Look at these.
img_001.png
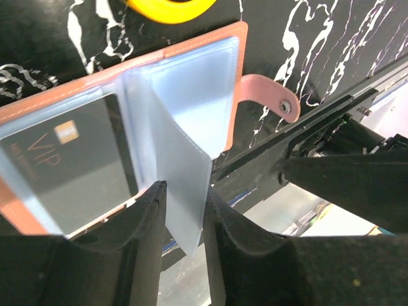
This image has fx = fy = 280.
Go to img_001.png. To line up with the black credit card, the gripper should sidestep left.
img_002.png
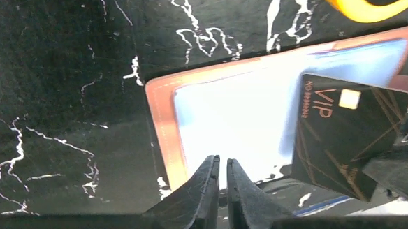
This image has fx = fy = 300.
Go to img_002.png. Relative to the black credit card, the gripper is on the left.
